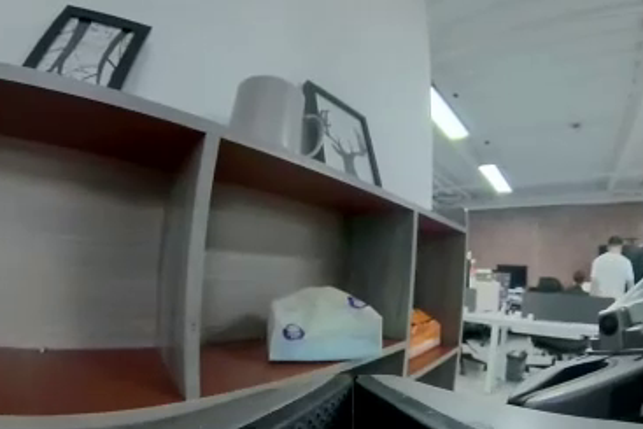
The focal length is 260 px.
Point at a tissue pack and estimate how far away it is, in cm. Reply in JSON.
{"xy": [326, 324], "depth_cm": 28.2}
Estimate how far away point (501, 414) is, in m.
0.063
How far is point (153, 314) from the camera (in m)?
0.252
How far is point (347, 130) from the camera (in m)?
0.446
